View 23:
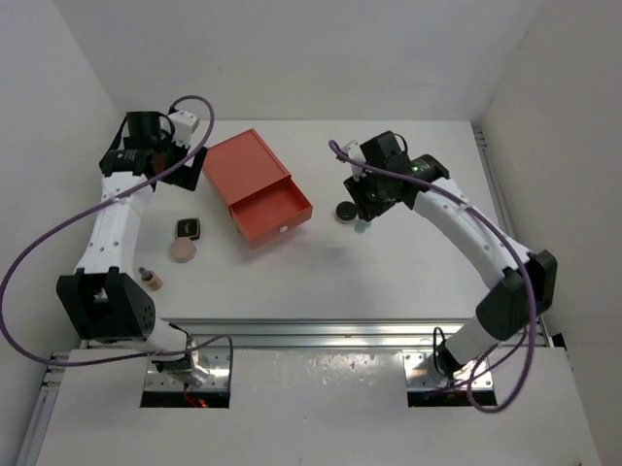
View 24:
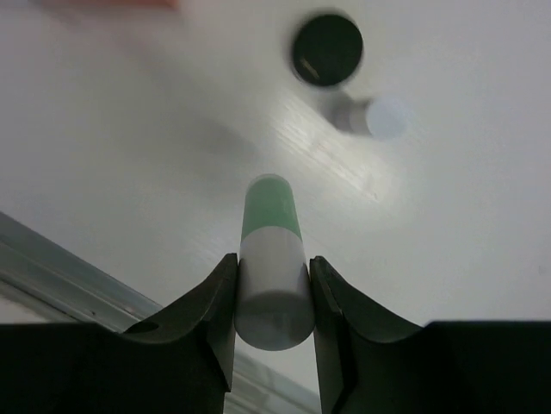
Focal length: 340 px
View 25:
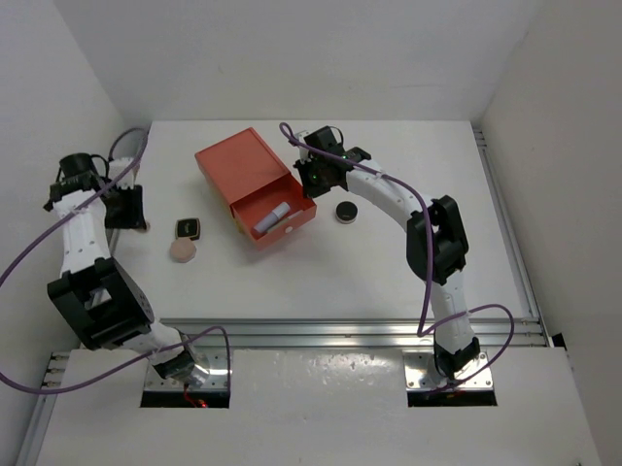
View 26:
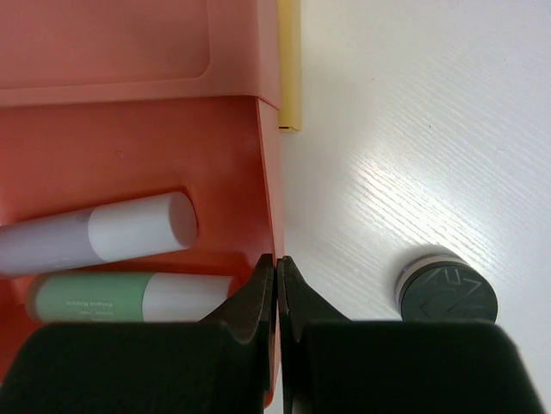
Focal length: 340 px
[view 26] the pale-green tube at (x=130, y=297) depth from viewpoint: 17.4 cm
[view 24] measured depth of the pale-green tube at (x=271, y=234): 14.4 cm
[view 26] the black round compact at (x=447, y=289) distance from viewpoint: 22.4 cm
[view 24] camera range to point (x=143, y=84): 30.7 cm
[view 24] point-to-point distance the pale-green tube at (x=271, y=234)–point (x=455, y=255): 31.1 cm
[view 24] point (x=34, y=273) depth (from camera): 35.2 cm
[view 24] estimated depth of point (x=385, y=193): 35.2 cm
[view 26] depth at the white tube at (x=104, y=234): 16.5 cm
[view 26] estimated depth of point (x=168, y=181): 17.9 cm
